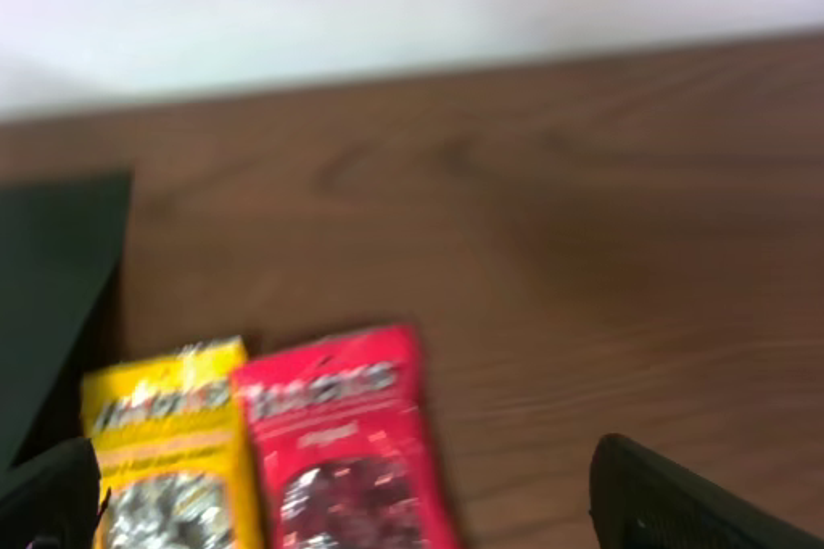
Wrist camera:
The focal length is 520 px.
Q1. Where would the yellow candy packet @ (164, 421) land, bottom or top, once the image is given a quarter-turn clockwise?
1. bottom 2. top
A1. 2

Q2. Where should a robot be, left or right of the yellow candy packet @ (164, 421), to pull it away from the side edge of the picture it's nearest?
1. right 2. left
A2. 1

